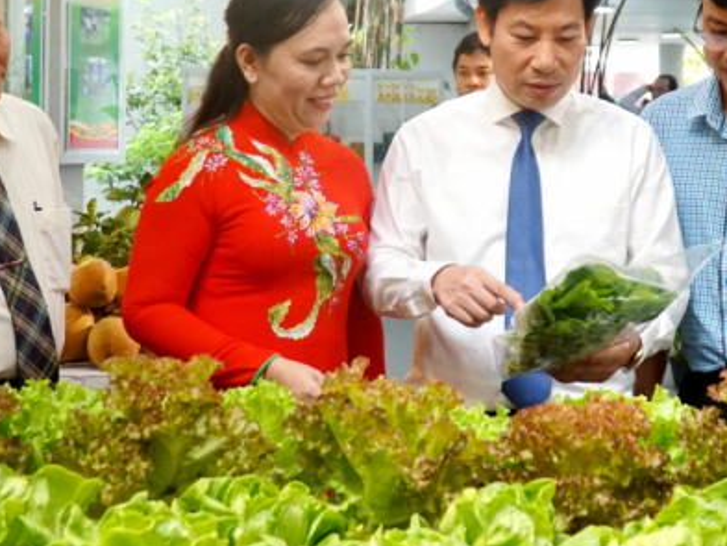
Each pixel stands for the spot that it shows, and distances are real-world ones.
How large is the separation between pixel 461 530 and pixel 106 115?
10035 mm

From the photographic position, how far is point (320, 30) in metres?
2.04

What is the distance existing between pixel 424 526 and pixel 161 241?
897 millimetres

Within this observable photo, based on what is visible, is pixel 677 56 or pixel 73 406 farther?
pixel 677 56

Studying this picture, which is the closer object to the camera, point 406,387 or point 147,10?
point 406,387

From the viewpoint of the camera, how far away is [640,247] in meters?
2.07

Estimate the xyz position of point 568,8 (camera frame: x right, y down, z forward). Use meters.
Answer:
(0.32, -0.41, 1.98)

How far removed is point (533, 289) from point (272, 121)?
52cm

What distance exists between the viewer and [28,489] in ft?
4.03

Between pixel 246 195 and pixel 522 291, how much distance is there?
0.47m

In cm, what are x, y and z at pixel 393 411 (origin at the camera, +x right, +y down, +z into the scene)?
(3, 15, 138)

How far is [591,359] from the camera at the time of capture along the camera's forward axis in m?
1.87

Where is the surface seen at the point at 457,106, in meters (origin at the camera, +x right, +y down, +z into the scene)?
(0.16, -0.28, 2.16)

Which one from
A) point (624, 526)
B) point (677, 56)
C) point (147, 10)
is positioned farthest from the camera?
point (677, 56)

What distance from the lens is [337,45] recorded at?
81.5 inches

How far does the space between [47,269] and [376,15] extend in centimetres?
334

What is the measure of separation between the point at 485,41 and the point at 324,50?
261mm

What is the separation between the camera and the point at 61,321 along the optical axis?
7.63 ft

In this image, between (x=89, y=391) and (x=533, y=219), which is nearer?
(x=89, y=391)

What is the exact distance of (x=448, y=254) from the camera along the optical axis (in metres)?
2.09

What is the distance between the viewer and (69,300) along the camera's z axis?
412cm

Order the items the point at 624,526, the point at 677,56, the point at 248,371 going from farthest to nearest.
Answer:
the point at 677,56, the point at 248,371, the point at 624,526

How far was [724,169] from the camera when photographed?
2121 mm
